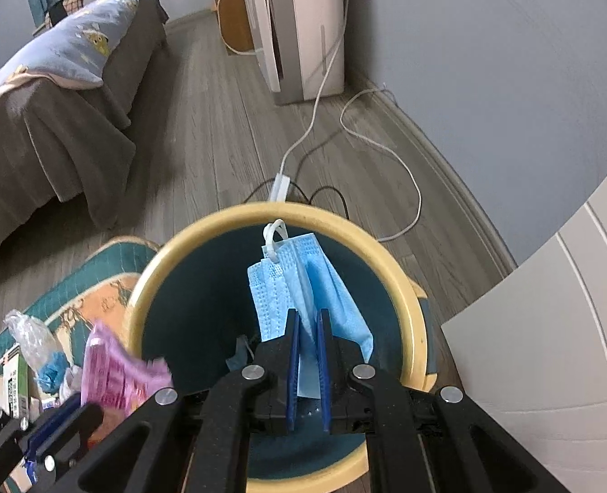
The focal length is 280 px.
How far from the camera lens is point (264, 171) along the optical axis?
2.150 ft

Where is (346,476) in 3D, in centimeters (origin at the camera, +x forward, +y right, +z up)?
(14.2, 2.9, -15.9)

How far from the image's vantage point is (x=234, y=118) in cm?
79.3

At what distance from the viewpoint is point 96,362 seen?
0.345 feet

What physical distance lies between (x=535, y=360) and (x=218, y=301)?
376 mm

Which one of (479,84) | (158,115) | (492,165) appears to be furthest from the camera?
(158,115)

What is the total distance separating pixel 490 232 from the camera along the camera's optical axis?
1.464 feet

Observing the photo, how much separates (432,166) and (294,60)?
0.49 metres

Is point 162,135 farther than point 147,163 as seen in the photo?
Yes

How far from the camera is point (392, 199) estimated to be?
0.58 meters

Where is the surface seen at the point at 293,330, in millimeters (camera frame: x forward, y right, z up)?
(101, -4, -31)

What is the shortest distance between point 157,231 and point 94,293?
366 mm

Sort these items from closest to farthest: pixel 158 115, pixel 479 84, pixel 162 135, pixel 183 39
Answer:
pixel 479 84 → pixel 162 135 → pixel 158 115 → pixel 183 39

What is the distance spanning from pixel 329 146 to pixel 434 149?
26.5 cm

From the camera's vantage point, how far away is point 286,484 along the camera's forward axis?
0.472ft

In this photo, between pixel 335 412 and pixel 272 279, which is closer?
pixel 335 412

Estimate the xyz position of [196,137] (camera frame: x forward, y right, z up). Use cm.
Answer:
(76.4, -32.7, 33.5)

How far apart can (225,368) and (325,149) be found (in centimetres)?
54.9

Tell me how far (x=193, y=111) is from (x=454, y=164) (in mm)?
843

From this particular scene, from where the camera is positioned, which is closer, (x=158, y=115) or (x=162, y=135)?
(x=162, y=135)

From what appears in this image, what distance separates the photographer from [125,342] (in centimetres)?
19.6

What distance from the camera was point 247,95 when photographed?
33.89 inches

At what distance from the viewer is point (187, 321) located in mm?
281
